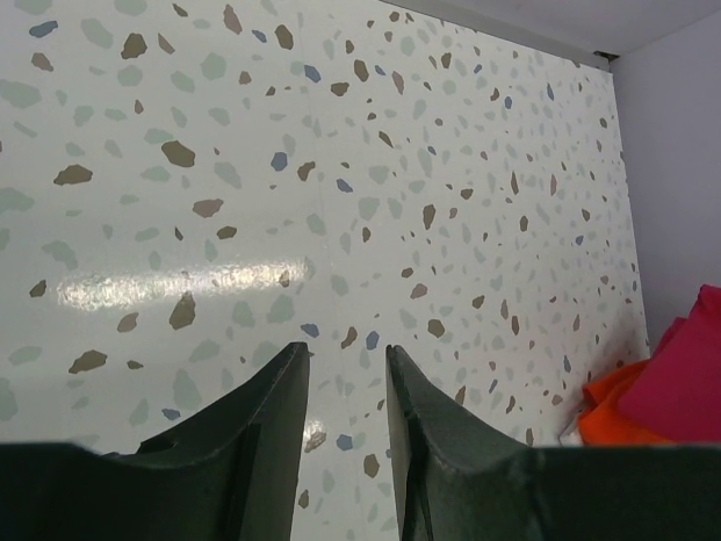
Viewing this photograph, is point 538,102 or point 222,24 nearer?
point 222,24

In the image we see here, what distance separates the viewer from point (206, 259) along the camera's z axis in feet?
0.986

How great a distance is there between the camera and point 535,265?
0.498 metres

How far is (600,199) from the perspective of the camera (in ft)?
1.937

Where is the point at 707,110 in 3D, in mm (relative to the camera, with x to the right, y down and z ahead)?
(467, -215, 594)

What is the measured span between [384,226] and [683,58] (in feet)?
1.793

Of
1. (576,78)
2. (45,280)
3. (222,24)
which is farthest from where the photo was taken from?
(576,78)

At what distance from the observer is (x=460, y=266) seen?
0.432 metres

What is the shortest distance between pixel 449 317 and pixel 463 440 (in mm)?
353

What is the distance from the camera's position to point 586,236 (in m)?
0.562

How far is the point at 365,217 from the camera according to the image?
0.375 m

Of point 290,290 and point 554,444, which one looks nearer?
point 290,290

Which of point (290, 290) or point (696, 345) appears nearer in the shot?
point (290, 290)

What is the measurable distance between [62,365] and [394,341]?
232 mm

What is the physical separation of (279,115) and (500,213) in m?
0.254

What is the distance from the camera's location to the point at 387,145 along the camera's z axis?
0.395 meters

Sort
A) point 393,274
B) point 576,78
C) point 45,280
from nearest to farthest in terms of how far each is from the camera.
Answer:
point 45,280 → point 393,274 → point 576,78

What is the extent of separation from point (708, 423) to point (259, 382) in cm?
50.1

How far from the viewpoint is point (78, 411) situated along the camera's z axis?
25.3 centimetres

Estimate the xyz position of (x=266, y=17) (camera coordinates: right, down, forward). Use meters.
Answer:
(-0.070, -0.189, 0.341)

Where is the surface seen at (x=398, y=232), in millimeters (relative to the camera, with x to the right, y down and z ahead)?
(33, -33, 394)

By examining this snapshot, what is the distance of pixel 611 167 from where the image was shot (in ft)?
2.014

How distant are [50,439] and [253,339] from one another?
125 mm
